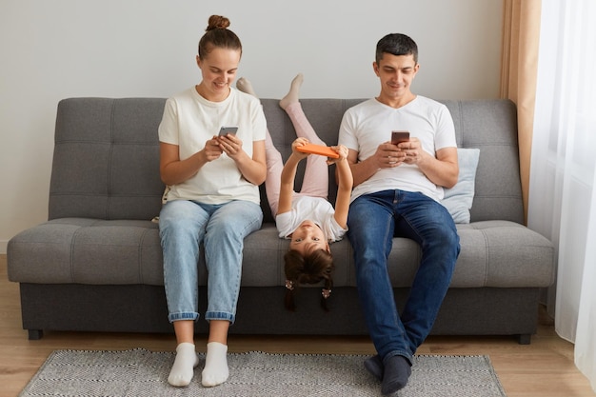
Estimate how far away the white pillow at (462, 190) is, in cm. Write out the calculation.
Edge pixels: (469, 147), (456, 223)
Physical size: about 32.2 cm
Size in pixels = sqrt((469 - 456)^2 + (223 - 147)^2) = 77 px
Focal length: about 730 px
Depth = focal length * physical size / size in pixels = 730 * 32.2 / 77 = 305.3 cm
